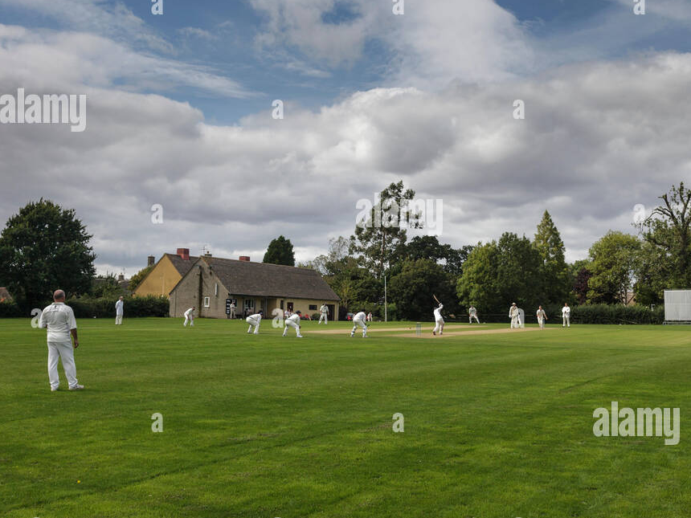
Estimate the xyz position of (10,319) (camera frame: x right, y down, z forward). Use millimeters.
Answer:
(-29308, 5304, 61196)

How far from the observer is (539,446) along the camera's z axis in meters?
9.26

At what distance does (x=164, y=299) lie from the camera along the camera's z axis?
257 feet

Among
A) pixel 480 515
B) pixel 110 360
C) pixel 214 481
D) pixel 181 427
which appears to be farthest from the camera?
pixel 110 360

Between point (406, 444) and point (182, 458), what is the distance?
3.00 metres

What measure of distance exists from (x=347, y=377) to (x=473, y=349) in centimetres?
1110

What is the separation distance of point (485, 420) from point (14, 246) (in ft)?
251

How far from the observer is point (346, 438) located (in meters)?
9.64

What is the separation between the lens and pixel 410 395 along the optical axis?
1388cm

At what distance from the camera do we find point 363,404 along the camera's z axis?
12675mm

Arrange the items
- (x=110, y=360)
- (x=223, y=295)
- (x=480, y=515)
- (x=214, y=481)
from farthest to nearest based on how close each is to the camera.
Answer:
1. (x=223, y=295)
2. (x=110, y=360)
3. (x=214, y=481)
4. (x=480, y=515)

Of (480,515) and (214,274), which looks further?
(214,274)

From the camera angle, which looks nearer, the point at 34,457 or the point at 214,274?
the point at 34,457

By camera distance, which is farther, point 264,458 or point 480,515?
point 264,458

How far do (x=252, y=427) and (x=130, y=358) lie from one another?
11780 mm

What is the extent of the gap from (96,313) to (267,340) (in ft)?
149

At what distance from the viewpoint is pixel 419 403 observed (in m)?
12.9

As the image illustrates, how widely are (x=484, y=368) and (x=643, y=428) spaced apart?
29.6ft

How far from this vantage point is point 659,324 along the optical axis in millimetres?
71878

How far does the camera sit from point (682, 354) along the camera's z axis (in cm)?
2501

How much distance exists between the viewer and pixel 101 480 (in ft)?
24.9

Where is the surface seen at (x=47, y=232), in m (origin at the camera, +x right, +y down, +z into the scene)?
(-34.01, -3.05, 79.40)

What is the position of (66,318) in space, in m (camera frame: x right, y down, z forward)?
(-5.90, 1.26, 14.69)
